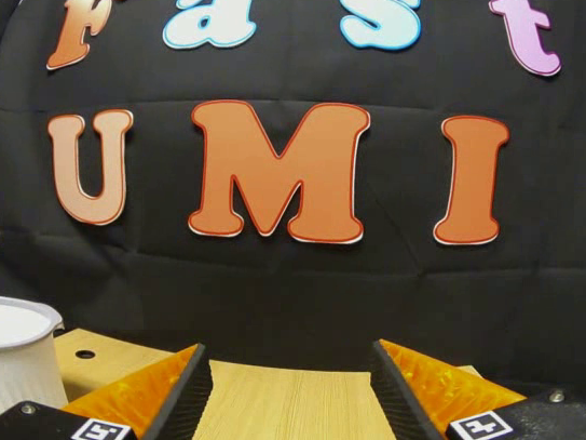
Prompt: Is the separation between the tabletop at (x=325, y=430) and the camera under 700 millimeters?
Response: yes

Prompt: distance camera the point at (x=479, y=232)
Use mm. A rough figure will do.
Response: 607

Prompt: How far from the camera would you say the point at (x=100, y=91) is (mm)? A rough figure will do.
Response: 616

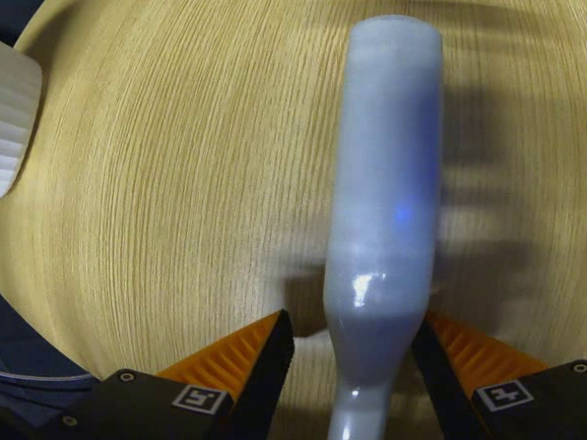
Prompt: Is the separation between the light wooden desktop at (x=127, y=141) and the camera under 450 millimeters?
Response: yes

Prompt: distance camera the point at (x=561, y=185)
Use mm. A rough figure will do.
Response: 117

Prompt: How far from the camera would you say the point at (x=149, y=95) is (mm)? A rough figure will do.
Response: 185

